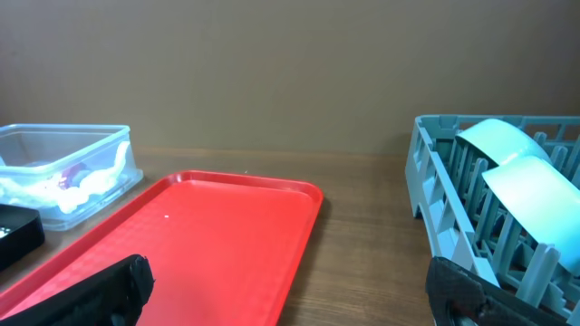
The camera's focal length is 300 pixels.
- the bowl at pixel column 535, row 191 fingertip range (centimeters): 27
